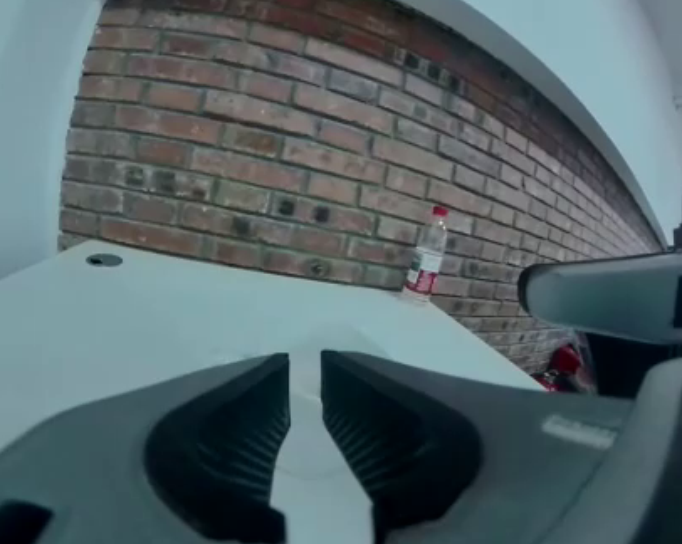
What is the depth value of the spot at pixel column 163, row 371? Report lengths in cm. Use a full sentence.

The spot at pixel column 163, row 371 lies at roughly 20.8 cm from the camera.

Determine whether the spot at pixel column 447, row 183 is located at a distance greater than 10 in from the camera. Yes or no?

yes

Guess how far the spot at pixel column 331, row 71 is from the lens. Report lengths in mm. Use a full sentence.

The spot at pixel column 331, row 71 is at a depth of 439 mm.

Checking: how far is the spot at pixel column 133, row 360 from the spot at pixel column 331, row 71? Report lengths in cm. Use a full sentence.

distance from the spot at pixel column 133, row 360 to the spot at pixel column 331, row 71 is roughly 60.4 cm

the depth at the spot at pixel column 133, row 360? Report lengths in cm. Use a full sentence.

Seen from the camera, the spot at pixel column 133, row 360 lies at a depth of 20.1 cm.

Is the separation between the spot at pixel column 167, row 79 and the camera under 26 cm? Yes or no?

no

